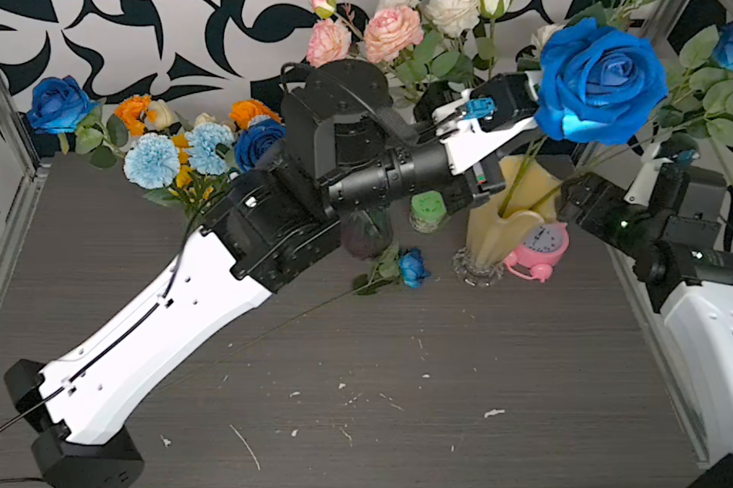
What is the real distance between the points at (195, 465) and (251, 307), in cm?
51.6
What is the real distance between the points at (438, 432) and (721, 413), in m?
0.458
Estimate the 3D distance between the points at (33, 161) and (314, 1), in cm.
80.4
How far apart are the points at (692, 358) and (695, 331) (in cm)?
2.4
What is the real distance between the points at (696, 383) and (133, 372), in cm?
48.0
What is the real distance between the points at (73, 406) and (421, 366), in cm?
65.1
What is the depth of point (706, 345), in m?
0.505
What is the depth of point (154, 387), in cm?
45.8
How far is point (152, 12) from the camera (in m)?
1.015
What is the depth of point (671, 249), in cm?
57.2
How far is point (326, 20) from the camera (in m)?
0.741
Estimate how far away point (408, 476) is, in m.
0.833
